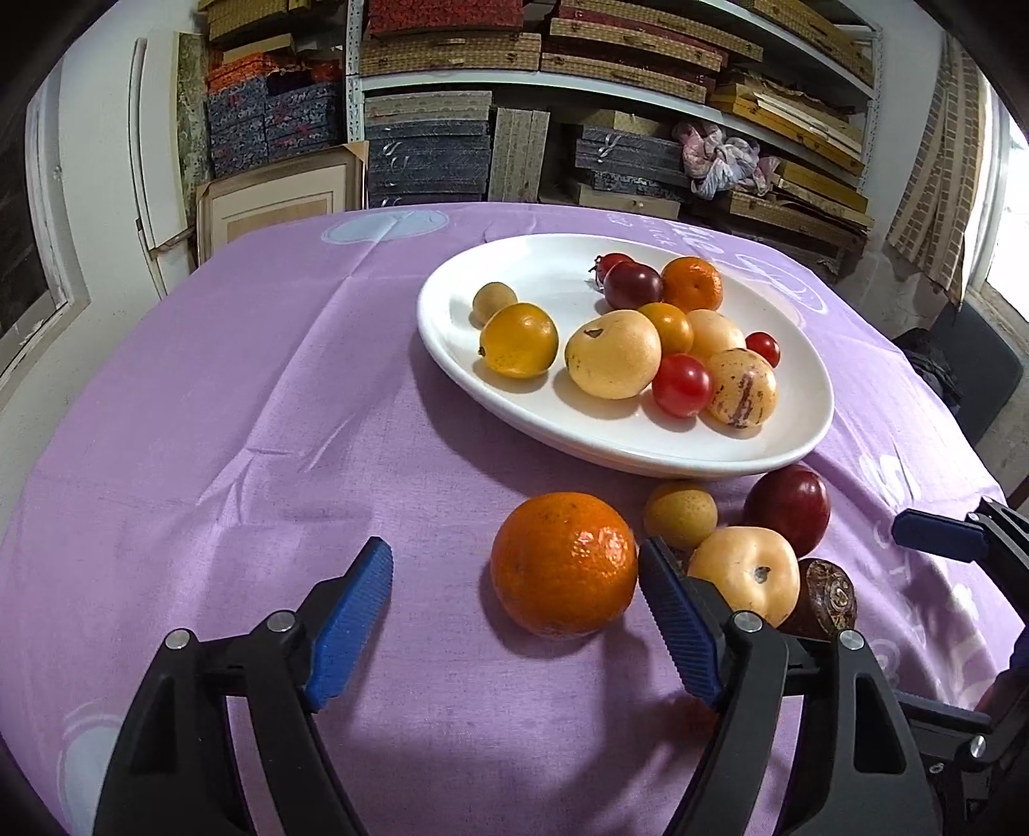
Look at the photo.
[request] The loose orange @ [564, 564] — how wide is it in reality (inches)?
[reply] I'd say 1.7 in.
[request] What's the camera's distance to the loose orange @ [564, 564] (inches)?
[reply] That's 4.0 in.
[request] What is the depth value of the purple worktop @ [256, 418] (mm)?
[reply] 184 mm, roughly.
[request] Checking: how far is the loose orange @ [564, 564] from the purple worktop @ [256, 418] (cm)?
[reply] It's about 18.1 cm.
